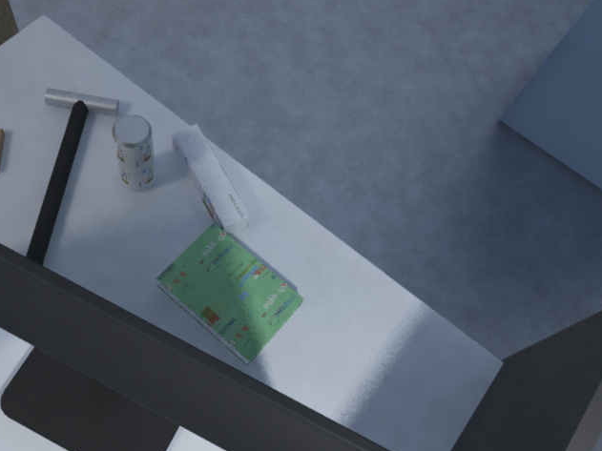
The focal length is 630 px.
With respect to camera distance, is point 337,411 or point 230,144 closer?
point 337,411

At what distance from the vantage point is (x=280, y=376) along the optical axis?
0.864m

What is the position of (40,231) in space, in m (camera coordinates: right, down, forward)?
(-0.367, 0.008, 0.865)

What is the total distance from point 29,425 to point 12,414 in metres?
0.026

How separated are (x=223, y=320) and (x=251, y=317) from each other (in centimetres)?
3.8

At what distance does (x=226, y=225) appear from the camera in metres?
0.902

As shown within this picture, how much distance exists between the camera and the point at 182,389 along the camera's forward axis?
0.508m

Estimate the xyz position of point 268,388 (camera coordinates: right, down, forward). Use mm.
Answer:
(-21, 104, 400)

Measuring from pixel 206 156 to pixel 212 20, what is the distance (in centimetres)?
108.2

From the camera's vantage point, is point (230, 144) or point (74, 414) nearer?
point (74, 414)

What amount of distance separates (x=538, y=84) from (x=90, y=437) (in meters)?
1.467

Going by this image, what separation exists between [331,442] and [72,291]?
7.79 inches

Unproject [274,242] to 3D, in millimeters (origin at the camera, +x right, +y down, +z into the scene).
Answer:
(-41, 26, 947)

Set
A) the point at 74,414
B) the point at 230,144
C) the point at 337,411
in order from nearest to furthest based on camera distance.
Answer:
the point at 74,414
the point at 337,411
the point at 230,144

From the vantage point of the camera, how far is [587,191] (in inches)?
72.77

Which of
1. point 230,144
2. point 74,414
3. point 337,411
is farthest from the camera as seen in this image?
point 230,144

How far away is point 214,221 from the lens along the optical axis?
94.1cm

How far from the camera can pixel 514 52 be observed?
2034 millimetres

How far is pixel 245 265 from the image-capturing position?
2.924ft

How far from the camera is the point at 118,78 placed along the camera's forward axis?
1.024 meters

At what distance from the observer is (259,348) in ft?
2.770

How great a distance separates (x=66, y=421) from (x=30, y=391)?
0.062 m
